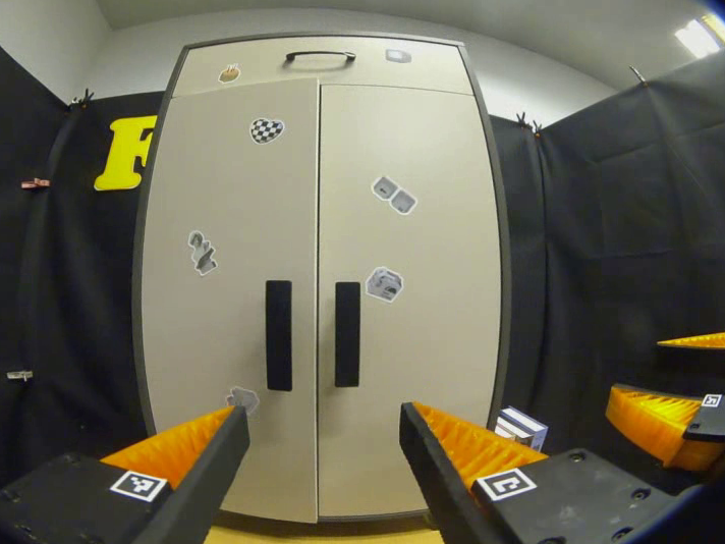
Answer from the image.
Query: Along the viewing direction, how far away is the spot at pixel column 311, row 324?
a: 0.40 m
b: 0.19 m
Result: a: 0.40 m
Query: Say which is more distant from the camera: the spot at pixel column 452, row 463 or the spot at pixel column 262, row 143.
a: the spot at pixel column 452, row 463
b: the spot at pixel column 262, row 143
Result: b: the spot at pixel column 262, row 143
Query: What's the depth of the spot at pixel column 445, row 133 in this frame?
a: 0.45 m
b: 0.22 m
c: 2.00 m
d: 0.95 m
Result: a: 0.45 m
Query: Give me the range from the camera to the spot at pixel column 440, row 133.
a: 0.45 m
b: 0.27 m
Result: a: 0.45 m
Query: What is the Euclidean distance between the spot at pixel column 373, row 100 and the spot at pixel column 262, row 143?
a: 0.19 m
b: 0.42 m
c: 0.90 m
d: 0.09 m
Result: a: 0.19 m
Query: Find out if the spot at pixel column 373, row 100 is farther than 1.1 m from the camera
a: No
b: Yes
Result: a: No
Query: what is distance between the spot at pixel column 569, row 176 and the spot at pixel column 445, row 133
a: 1.61 m
b: 1.03 m
c: 3.88 m
d: 2.50 m
Result: b: 1.03 m
Query: Could you tell me how far apart the spot at pixel column 311, row 324 and the spot at pixel column 440, row 133 really are?
a: 0.66 m
b: 0.37 m
c: 0.20 m
d: 0.11 m
Result: b: 0.37 m
